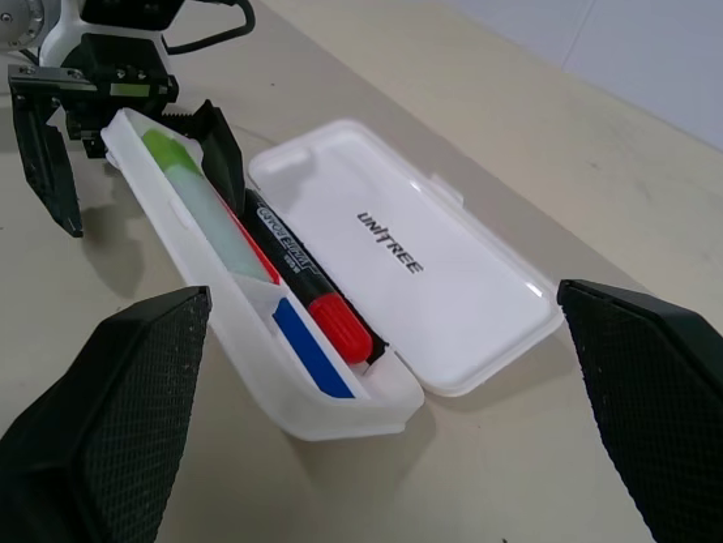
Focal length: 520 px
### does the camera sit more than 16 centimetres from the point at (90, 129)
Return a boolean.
true

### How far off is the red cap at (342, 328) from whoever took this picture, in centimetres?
22.9 centimetres

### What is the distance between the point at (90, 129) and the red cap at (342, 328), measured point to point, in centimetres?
16.6 centimetres

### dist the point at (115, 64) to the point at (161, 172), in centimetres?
7.1 centimetres

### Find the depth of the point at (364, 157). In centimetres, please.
33.3 centimetres

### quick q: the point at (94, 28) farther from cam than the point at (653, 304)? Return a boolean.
true

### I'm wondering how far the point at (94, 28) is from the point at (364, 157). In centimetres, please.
16.6 centimetres

